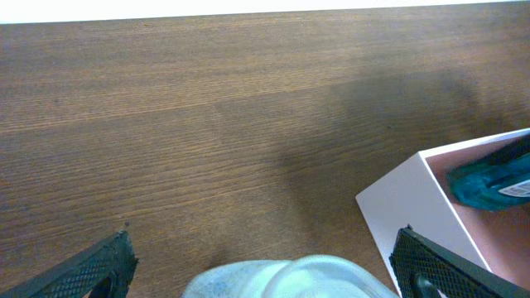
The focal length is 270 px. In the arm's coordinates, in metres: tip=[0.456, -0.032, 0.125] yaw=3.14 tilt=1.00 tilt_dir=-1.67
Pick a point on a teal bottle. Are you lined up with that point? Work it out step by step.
Teal bottle: pixel (490, 181)
Where the gripper would land if lowered vertically: (237, 279)
Offset right in the image ≈ 0.230 m
Offset up in the image ≈ 0.084 m
Image right, in the arm's axes = (cos(yaw), sin(yaw)) = (cos(3.14), sin(3.14)) = (-1.000, 0.002)
Image up, in the arm's axes = (-sin(yaw), cos(yaw)) = (-0.002, -1.000)
Move = offset right · image right + offset up · image up = 0.230 · (-1.000, 0.002) + 0.084 · (-0.002, -1.000) = (-0.230, -0.084) m
Goal = tip + move = (0.456, -0.032) + (-0.230, -0.084) = (0.226, -0.116) m
Distance to move = √((-0.230)² + (-0.084)²) = 0.245 m
Lined up (within 0.02 m)? 0.245 ≥ 0.02, so no
